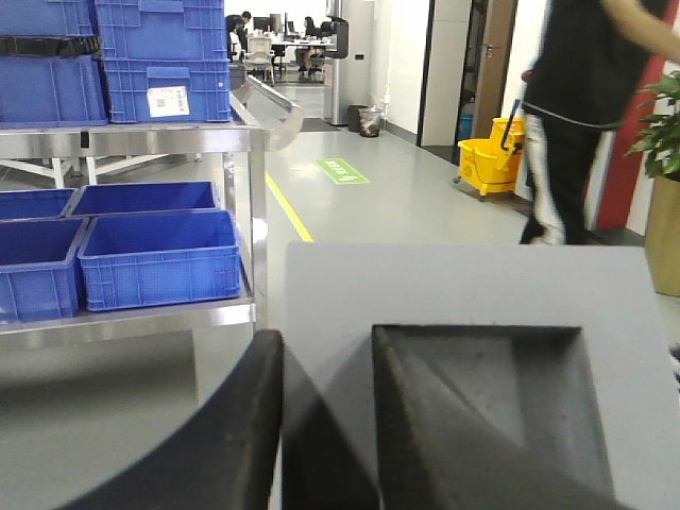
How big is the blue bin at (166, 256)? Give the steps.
Real span ≈ 40.2 cm
Edge pixels: (82, 265), (238, 250)
Span in the image = √((238 - 82)² + (265 - 250)²) = 157 px
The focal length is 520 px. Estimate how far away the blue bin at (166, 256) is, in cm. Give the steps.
Distance = focal length × real span / span in the image = 520 × 40.2 / 157 = 133.1 cm
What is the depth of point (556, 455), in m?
0.13
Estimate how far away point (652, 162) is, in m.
2.38
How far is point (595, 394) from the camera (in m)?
0.13
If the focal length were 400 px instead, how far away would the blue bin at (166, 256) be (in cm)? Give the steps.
Distance = focal length × real span / span in the image = 400 × 40.2 / 157 = 102.4 cm
